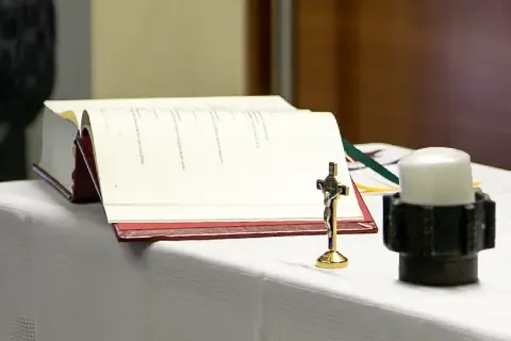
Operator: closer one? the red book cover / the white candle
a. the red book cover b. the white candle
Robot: b
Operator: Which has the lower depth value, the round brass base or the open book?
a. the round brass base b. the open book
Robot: a
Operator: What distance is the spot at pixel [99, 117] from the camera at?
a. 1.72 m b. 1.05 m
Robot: a
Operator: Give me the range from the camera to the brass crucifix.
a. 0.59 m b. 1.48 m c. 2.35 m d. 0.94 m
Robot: b
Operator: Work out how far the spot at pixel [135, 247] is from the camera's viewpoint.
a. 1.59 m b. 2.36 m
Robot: a
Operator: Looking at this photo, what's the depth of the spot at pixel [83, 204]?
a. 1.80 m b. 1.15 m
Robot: a
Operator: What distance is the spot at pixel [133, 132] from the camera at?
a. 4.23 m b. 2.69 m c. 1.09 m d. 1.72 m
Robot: d
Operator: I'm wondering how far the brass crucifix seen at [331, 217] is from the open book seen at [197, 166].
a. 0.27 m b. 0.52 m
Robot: a
